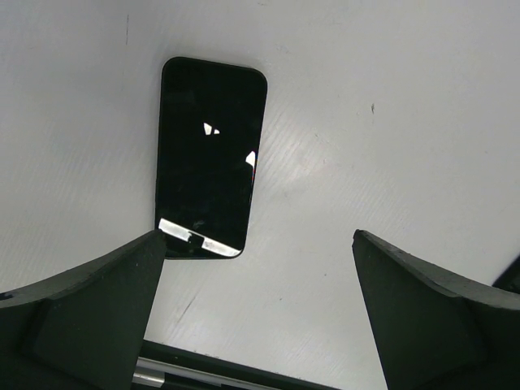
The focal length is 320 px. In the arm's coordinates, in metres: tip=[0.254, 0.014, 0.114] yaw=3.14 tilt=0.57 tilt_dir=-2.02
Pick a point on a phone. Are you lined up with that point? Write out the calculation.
Phone: pixel (210, 191)
Spot straight below the gripper: (224, 177)
Error right in the image ~ -0.011 m
Error up in the image ~ -0.010 m
Image right, in the arm's axes = (cos(yaw), sin(yaw)) = (cos(3.14), sin(3.14)) = (-1.000, 0.002)
Image up, in the arm's axes = (-sin(yaw), cos(yaw)) = (-0.002, -1.000)
Move = error right * image right + error up * image up = -0.011 * (-1.000, 0.002) + (-0.010) * (-0.002, -1.000) = (0.011, 0.010) m
Target = tip + move = (0.254, 0.014) + (0.011, 0.010) = (0.265, 0.024) m
Distance to move = sqrt(0.011**2 + 0.010**2) = 0.015 m
Lined up (within 0.02 m)? 0.015 < 0.02, so yes
